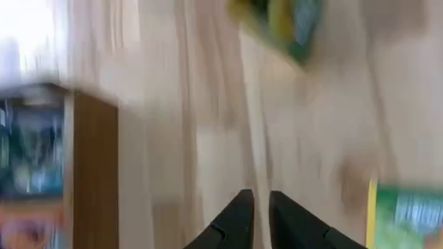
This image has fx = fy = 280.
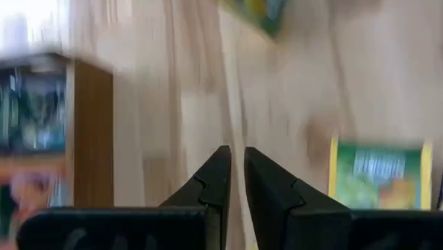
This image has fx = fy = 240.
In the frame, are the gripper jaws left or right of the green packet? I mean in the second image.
left
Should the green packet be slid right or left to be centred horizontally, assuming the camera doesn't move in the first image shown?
left
